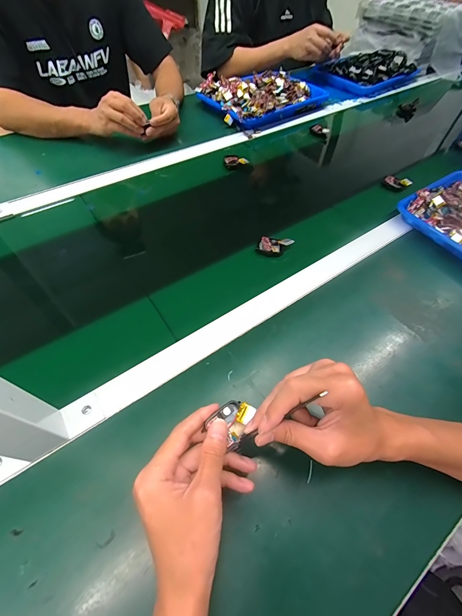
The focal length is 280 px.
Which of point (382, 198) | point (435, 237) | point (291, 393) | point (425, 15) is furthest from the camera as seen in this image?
point (425, 15)

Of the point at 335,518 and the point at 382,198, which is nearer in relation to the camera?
the point at 335,518

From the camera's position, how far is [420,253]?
51.7 centimetres

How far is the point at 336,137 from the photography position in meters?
2.010

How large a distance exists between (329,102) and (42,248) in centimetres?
104.0

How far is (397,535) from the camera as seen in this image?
277mm

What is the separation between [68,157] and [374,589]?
0.911m

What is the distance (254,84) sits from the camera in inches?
33.21

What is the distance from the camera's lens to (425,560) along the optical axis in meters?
0.265

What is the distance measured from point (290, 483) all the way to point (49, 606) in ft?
0.776

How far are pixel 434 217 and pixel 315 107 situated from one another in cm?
53.9

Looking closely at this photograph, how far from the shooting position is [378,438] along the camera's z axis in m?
0.249

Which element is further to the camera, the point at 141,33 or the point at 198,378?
the point at 141,33

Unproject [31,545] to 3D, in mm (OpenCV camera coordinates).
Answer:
(-186, 221, 261)

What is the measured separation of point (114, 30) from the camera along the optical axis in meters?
0.742

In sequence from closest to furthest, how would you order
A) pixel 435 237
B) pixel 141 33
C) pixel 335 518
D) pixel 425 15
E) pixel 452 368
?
pixel 335 518 → pixel 452 368 → pixel 435 237 → pixel 141 33 → pixel 425 15

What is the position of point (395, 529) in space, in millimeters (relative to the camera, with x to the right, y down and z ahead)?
(164, 221, 280)

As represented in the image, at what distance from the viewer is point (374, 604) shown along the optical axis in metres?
0.248

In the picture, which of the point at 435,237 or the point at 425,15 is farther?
the point at 425,15

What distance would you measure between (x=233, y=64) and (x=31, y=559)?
120.4 cm

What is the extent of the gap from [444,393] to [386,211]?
0.363 m

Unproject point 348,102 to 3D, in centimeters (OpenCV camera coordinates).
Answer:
(35.4, -62.1, 84.8)

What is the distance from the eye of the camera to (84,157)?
686 mm
